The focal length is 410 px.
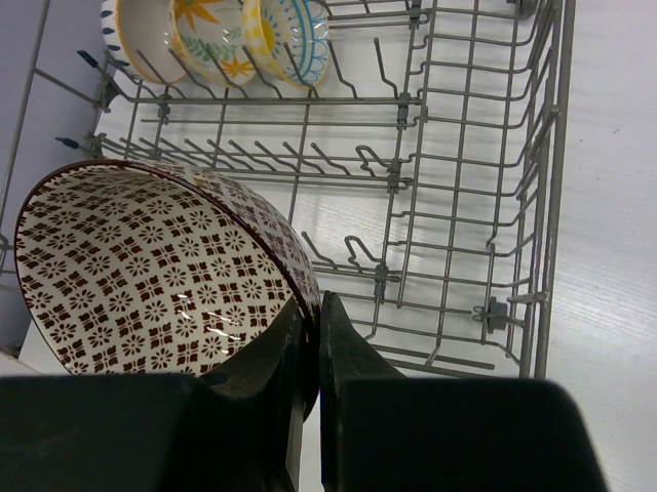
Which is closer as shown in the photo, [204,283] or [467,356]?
[204,283]

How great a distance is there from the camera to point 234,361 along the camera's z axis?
8.5 centimetres

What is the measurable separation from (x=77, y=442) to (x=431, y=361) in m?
0.41

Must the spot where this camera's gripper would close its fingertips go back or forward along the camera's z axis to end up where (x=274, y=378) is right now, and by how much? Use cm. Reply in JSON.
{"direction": "back", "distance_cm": 7.6}

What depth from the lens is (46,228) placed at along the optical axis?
5.58 inches

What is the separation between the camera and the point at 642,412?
1.203 feet

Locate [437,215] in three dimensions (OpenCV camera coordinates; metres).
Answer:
(0.104, -0.032, 0.393)

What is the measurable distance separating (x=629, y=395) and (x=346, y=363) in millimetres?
413

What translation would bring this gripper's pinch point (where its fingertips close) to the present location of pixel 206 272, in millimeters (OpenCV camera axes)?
(-51, -9, 36)

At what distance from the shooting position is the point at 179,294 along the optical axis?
0.19 meters

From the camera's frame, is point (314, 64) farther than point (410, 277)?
Yes

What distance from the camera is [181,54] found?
41.4cm

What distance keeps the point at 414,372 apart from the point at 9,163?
46.4 cm

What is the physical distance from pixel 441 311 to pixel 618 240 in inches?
7.16

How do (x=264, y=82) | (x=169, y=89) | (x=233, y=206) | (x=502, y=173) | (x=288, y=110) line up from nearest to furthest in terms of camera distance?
(x=233, y=206) → (x=502, y=173) → (x=264, y=82) → (x=288, y=110) → (x=169, y=89)

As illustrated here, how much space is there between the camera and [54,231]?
0.14 m

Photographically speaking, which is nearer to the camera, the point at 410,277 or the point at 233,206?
the point at 233,206

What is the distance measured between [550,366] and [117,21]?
21.77 inches

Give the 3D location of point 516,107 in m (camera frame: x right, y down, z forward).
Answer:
(0.186, -0.142, 0.401)

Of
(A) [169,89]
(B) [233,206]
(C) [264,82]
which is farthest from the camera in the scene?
(A) [169,89]

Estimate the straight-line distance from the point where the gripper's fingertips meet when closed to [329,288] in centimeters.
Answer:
29.4

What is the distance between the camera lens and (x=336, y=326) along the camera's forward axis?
4.18 inches

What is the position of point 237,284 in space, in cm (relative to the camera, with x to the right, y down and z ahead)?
(-4.2, 1.6, 18.3)

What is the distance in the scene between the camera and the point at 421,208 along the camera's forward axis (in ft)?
1.36

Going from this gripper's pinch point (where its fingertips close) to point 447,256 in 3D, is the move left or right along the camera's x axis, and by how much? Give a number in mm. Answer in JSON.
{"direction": "right", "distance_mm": 121}

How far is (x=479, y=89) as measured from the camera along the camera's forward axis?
0.41m
